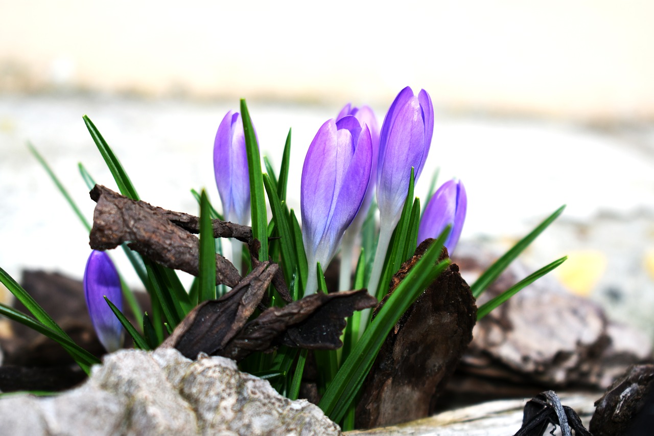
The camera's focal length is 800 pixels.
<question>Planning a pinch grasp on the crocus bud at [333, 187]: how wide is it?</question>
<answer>about 17 millimeters</answer>
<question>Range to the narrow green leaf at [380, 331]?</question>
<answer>about 212 millimeters</answer>
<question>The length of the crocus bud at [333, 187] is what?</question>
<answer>about 50 millimeters</answer>
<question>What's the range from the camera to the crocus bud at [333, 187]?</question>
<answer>about 217 millimeters</answer>
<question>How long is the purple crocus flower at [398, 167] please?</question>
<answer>about 68 millimeters</answer>
